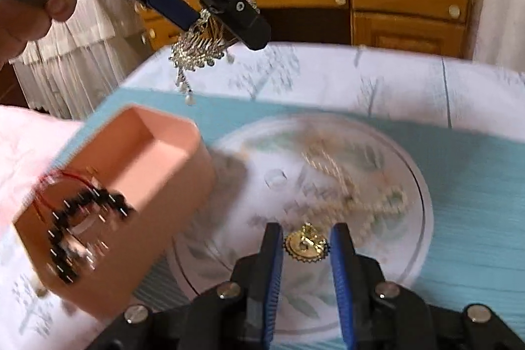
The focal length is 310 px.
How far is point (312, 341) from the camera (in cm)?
15.2
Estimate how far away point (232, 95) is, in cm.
33.6
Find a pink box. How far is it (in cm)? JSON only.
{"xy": [148, 154], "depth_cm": 27.8}
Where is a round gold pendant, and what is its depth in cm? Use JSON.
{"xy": [305, 244], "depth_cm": 12.1}
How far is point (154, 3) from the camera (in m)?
0.177
